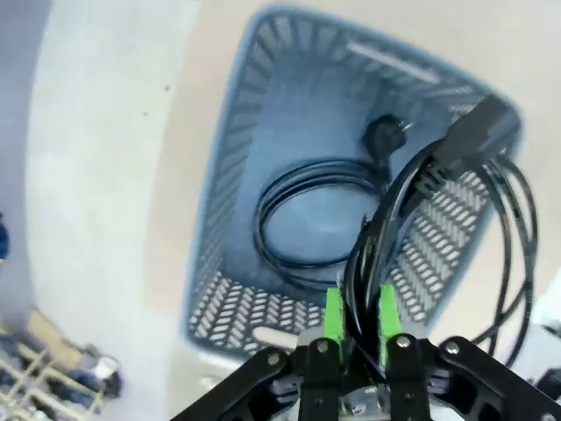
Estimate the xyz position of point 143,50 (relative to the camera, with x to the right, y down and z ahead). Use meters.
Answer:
(-0.157, -0.189, 0.307)

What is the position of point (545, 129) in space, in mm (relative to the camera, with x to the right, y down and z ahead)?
(348, -113, 300)

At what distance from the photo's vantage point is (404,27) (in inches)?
11.16

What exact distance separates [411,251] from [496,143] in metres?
0.247

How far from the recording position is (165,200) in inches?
14.39

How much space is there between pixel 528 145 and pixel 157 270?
0.516m

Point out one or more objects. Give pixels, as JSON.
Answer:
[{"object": "held cable", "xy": [379, 230]}]

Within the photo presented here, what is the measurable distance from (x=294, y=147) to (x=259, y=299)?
18.0 centimetres

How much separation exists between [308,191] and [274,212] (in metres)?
0.045

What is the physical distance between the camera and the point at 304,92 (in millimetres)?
310

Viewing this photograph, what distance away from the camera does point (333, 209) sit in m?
0.352

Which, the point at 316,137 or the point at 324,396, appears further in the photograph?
the point at 316,137

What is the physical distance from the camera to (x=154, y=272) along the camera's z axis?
40.2 centimetres

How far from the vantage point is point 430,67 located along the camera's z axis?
19.5 cm

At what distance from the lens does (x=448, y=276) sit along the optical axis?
0.250m

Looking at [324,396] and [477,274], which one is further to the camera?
[477,274]

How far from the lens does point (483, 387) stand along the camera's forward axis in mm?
71

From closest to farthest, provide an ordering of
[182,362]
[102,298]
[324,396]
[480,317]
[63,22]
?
[324,396] → [63,22] → [480,317] → [102,298] → [182,362]
